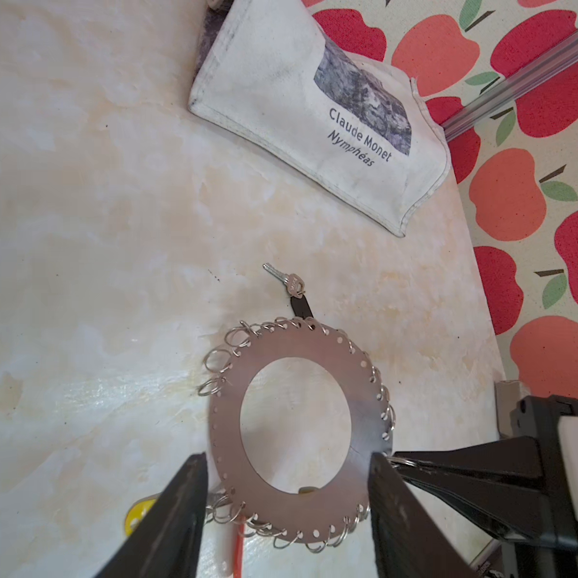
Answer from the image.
### Does the ray from the fingers go within 4.6 centimeters of the keys near x=291, y=284?
Nope.

### Robot self-check: advance 39 centimeters in gripper direction; still short of the keys near x=291, y=284?
Nope.

